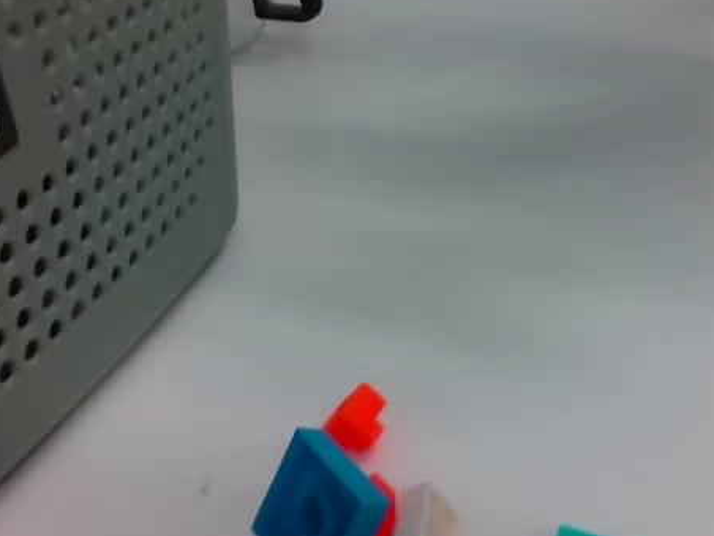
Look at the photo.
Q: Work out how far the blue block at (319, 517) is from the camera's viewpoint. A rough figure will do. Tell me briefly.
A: Maybe 0.24 meters.
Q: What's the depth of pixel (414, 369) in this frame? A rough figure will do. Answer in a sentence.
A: It's about 0.31 meters away.
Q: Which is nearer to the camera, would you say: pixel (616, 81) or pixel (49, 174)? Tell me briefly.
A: pixel (49, 174)
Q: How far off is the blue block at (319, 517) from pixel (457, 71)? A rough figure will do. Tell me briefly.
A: Close to 0.35 meters.
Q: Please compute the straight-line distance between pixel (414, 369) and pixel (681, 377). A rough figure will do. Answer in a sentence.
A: That's roughly 0.08 meters.
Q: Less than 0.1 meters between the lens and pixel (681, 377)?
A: no
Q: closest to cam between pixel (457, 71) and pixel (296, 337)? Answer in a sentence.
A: Pixel (296, 337) is closer.
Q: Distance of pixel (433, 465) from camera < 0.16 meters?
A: no
